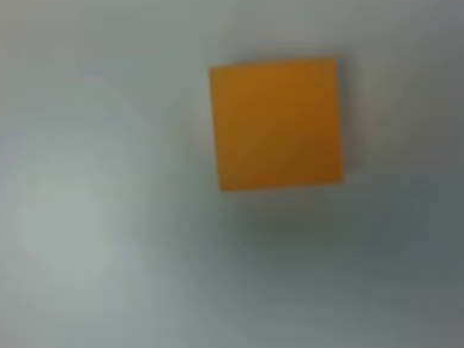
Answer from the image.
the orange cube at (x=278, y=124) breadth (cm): 4
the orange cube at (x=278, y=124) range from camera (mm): 237
